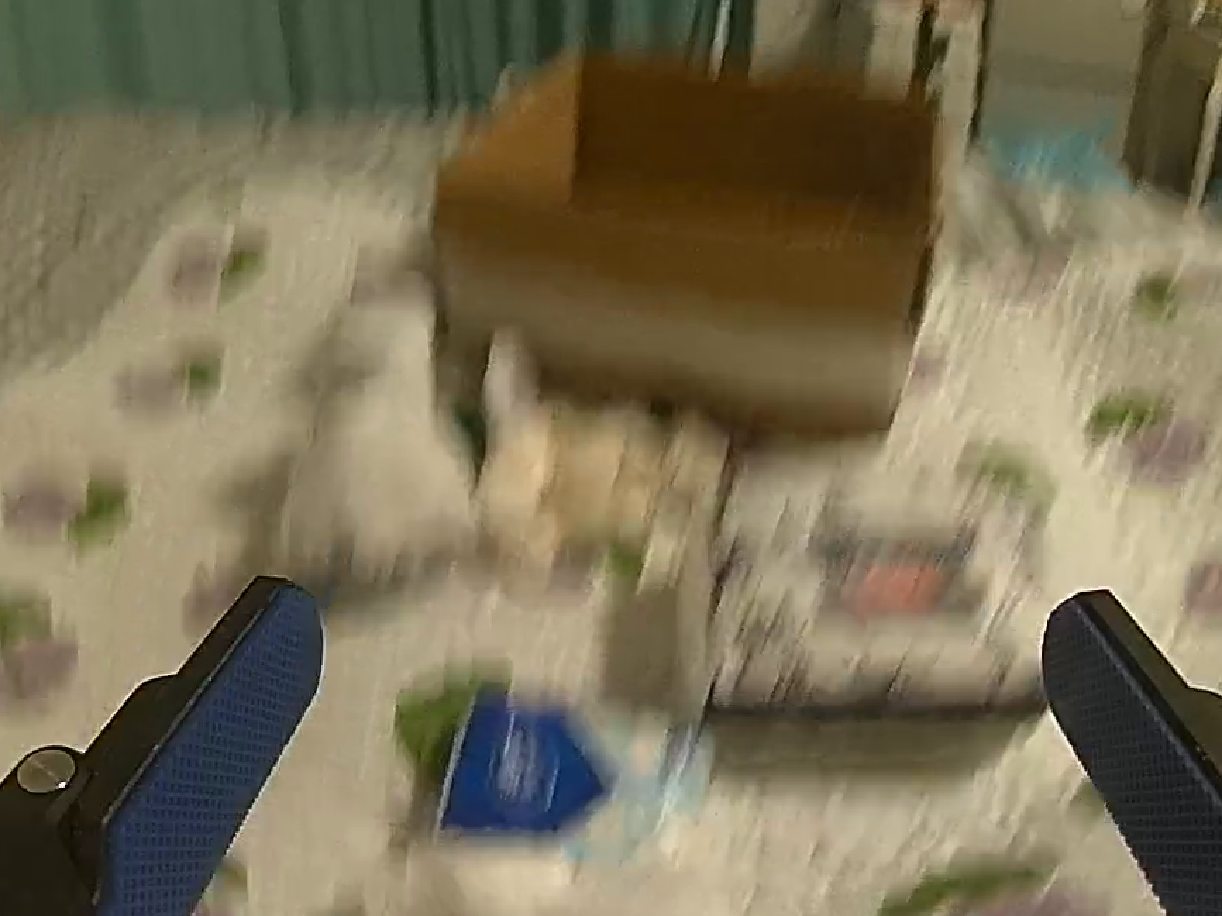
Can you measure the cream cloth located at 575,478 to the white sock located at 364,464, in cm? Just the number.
8.8

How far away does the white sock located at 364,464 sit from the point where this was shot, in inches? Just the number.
11.0

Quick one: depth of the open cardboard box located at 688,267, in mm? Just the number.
356

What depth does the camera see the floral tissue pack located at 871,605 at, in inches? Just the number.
9.9

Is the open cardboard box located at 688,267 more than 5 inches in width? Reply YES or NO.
YES

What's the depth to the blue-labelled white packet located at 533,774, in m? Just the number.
0.225

